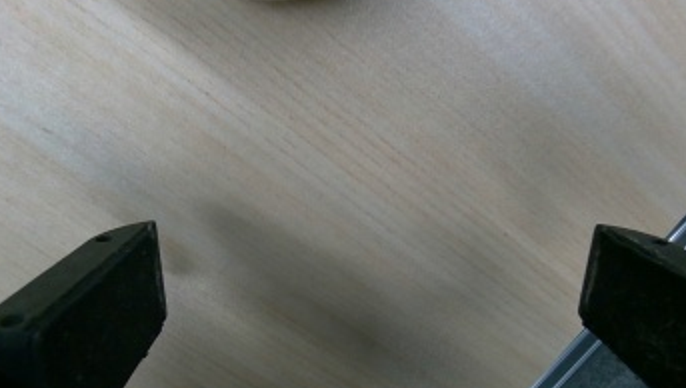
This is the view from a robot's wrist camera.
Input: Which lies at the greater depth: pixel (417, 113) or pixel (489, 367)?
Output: pixel (489, 367)
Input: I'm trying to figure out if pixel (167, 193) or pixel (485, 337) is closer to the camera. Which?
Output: pixel (167, 193)
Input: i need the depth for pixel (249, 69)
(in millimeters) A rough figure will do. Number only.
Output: 102
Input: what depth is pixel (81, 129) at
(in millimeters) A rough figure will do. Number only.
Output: 100
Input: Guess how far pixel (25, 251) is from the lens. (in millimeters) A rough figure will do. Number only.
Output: 104
